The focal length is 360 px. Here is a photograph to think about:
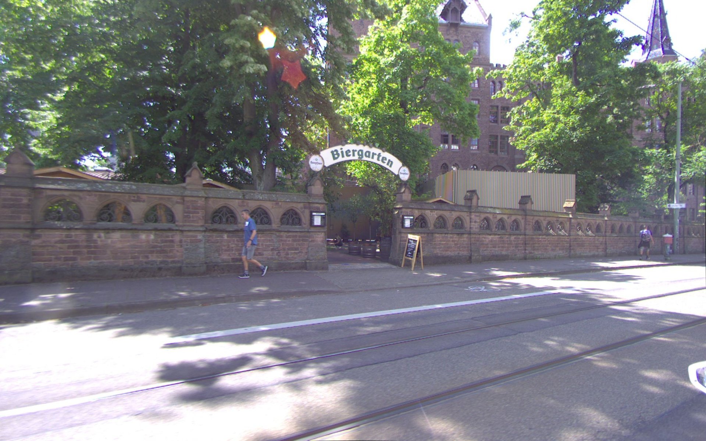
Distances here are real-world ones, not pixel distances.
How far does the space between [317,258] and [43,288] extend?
643 cm

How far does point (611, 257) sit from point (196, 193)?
19.3 m

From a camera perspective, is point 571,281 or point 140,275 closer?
point 140,275

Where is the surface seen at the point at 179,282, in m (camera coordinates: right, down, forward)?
(-4.04, 1.31, 8.29)

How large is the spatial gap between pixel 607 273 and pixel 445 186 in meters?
10.3

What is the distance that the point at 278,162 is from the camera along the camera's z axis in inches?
538

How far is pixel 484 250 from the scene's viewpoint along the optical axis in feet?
50.3

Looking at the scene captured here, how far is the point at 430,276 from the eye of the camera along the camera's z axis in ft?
35.5

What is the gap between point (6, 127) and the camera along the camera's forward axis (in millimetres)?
25568

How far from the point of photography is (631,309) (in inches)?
263

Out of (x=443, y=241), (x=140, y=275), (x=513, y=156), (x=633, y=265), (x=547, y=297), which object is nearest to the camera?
(x=547, y=297)

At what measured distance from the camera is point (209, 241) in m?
9.71

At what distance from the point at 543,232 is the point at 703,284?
7494 millimetres

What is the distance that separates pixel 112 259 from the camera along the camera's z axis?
8.67 meters

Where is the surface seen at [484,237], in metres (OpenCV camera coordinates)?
(5.46, 0.59, 15.33)

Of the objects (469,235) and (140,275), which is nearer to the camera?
(140,275)

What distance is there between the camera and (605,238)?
20407 millimetres

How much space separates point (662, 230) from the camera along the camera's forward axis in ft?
80.5

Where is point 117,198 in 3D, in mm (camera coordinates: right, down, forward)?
(-5757, -576, 8750)

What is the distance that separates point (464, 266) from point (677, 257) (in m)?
15.8

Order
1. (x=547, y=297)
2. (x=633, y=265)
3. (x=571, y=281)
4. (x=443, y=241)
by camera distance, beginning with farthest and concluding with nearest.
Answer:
(x=633, y=265)
(x=443, y=241)
(x=571, y=281)
(x=547, y=297)

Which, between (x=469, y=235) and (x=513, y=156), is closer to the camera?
(x=469, y=235)

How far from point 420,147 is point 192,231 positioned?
10151 mm
